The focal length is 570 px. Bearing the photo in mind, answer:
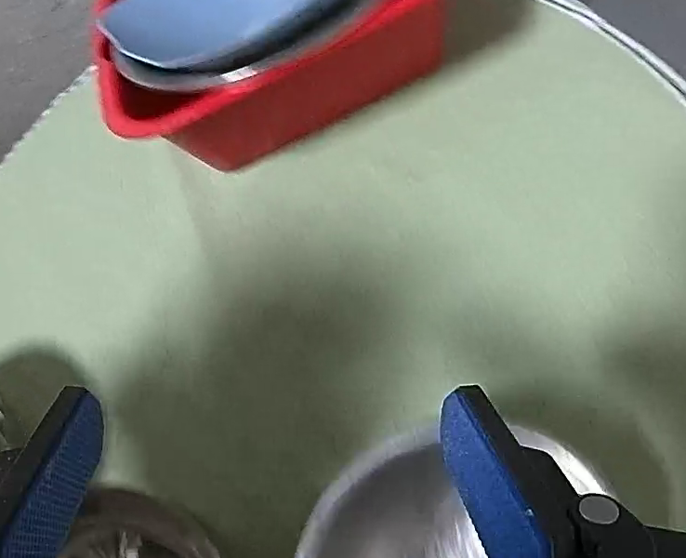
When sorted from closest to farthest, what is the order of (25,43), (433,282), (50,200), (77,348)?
(433,282) < (77,348) < (50,200) < (25,43)

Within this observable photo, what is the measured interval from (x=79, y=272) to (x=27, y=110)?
0.937 m

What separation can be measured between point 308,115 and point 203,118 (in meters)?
0.069

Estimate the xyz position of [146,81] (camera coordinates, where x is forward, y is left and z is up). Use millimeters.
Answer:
(276, 102, 104)

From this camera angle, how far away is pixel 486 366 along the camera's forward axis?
0.247m

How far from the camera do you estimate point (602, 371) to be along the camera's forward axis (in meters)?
0.228

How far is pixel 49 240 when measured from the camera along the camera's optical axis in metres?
0.373

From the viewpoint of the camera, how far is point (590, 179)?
0.877 feet

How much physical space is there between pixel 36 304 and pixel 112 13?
0.202 m

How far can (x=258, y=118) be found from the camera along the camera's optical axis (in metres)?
0.297

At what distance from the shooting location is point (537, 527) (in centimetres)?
7.5

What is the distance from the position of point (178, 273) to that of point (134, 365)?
2.32 inches

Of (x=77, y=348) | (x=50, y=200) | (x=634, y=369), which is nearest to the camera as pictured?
(x=634, y=369)

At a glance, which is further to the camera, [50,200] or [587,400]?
[50,200]

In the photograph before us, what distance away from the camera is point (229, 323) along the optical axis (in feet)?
0.978

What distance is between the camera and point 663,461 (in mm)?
203

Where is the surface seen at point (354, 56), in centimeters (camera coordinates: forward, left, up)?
(28.0, -0.8, 11.4)

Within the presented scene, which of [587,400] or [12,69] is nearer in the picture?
[587,400]

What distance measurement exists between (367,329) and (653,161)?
169mm

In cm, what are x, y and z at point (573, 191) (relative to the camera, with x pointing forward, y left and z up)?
(26.8, -11.6, 4.2)

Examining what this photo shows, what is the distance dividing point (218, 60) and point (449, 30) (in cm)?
16.4

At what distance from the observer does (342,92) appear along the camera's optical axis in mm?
306

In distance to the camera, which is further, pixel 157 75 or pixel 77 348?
pixel 77 348
